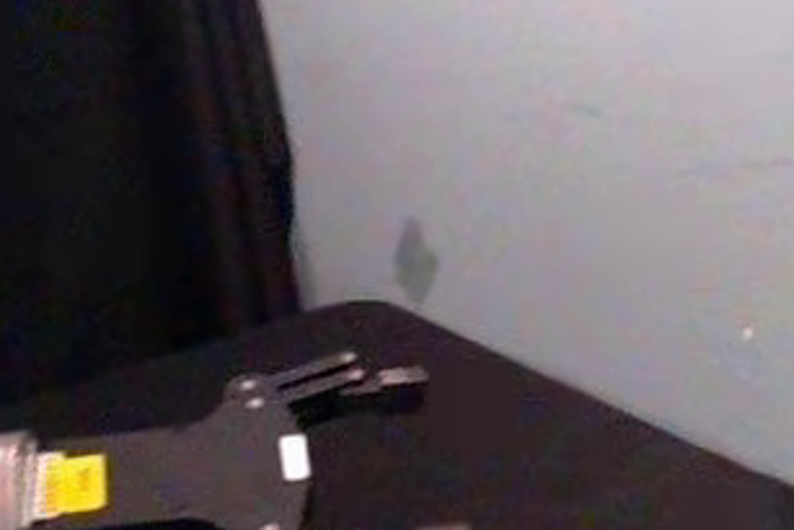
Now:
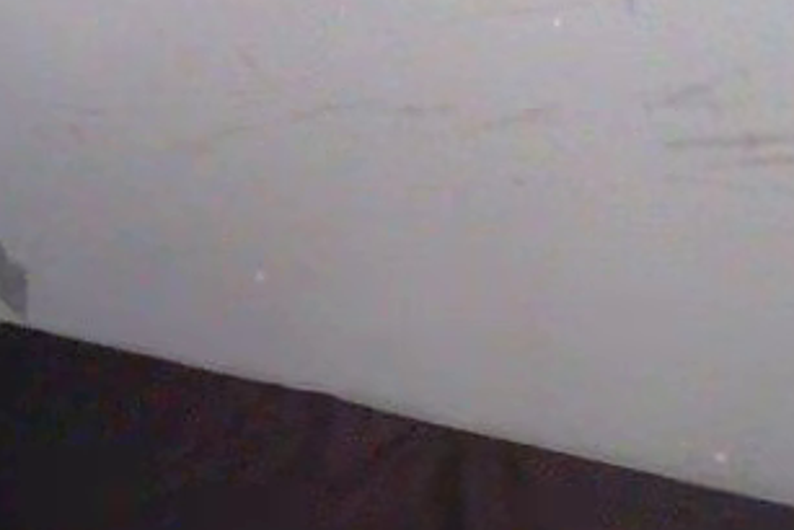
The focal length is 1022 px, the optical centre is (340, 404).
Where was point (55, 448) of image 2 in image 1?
[460, 466]
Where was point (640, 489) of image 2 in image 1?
out of view
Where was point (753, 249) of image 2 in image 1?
out of view
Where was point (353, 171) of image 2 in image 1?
out of view
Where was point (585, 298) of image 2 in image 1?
out of view
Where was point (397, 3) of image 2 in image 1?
out of view
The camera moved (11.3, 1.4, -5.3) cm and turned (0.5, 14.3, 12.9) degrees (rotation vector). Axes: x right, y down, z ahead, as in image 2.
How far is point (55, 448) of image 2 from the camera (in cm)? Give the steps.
In image 1: (460, 466)
Lens distortion: small
Corrected for the turn = (460, 466) rotated by (-0.5, -14.3, -12.9) degrees = (218, 475)
Parallax in x = 218 − 55 = 163 px
Pixels from centre = 218 − 340 = -122 px
Depth = (focal length × move right − pixels from centre × move ahead) ÷ parallax = (1022 × 11.3 − (-122) × (-5.3)) ÷ 163 = (11548.6 − 646.6) ÷ 163 = 10902 ÷ 163 = 66.9 cm
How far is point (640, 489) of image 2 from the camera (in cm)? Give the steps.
In image 1: out of view, so can't triangulate
Depth by eye ≈ 46.7 cm
